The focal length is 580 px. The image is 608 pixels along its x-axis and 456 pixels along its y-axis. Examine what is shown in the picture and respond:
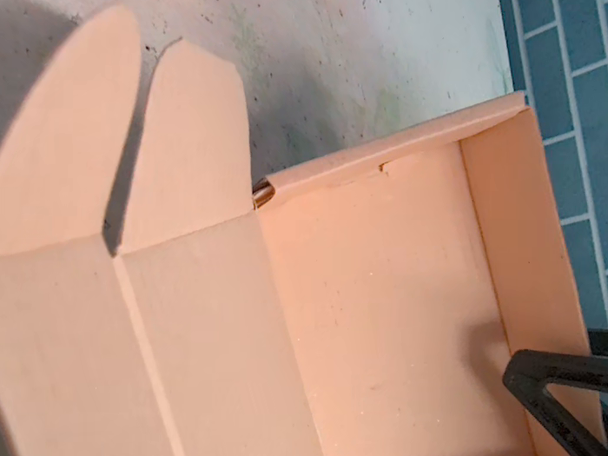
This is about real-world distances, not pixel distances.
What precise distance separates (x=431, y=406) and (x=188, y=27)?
17.6 cm

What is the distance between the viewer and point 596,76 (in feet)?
2.518

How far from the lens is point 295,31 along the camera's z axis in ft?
1.024

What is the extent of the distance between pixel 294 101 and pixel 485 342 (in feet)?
0.448

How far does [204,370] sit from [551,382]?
186mm

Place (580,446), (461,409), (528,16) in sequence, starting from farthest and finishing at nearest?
1. (528,16)
2. (461,409)
3. (580,446)

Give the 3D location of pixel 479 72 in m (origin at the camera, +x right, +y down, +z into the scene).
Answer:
(0.162, -0.133, 0.624)

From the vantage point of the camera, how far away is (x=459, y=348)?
26.1cm

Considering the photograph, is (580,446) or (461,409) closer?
(580,446)

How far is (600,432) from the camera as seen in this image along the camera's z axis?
251mm

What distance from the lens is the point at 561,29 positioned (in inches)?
31.28

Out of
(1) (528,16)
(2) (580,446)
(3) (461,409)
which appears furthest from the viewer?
(1) (528,16)

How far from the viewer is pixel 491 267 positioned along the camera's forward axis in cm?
26.8

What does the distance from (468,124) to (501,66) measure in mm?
520

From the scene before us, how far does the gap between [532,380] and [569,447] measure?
1.06 inches

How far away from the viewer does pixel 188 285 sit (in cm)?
12.6

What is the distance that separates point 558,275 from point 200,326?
172mm

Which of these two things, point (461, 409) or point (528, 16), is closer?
point (461, 409)

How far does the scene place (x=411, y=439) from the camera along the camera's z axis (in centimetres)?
24.8

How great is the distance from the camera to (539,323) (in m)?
0.257

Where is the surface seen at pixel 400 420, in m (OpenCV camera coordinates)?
(0.039, 0.078, 0.247)

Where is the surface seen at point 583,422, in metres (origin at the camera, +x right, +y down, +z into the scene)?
(0.113, 0.078, 0.254)
